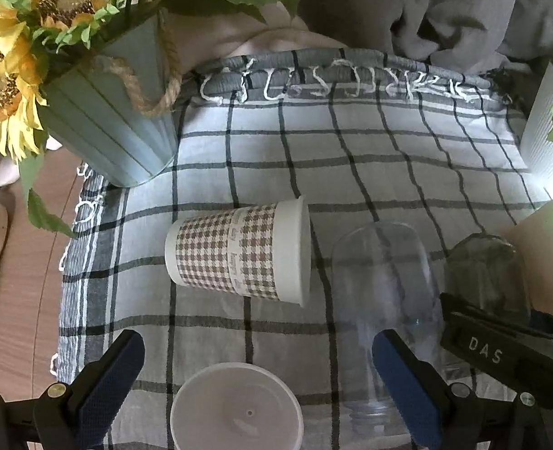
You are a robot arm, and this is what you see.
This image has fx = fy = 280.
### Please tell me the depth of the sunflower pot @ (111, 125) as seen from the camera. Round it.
19 cm

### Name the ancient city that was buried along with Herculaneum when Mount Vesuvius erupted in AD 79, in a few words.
Pompeii

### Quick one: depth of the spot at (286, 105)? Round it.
32 cm

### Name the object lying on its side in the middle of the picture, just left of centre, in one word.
Cup

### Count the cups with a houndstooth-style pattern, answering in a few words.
One cup

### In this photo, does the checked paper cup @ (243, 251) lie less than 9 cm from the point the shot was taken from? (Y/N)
N

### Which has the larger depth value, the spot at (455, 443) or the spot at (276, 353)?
The spot at (276, 353)

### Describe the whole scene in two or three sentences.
A fringed, checked cloth in white, grey and black is spread over a surface, with wood-look planks visible at the left. A patterned paper cup lies on its side near the middle, with a round white object below it and clear containers to the right. Yellow flowers stand in a grey-blue container at the top left, and dark gripper fingers reach in from the bottom.

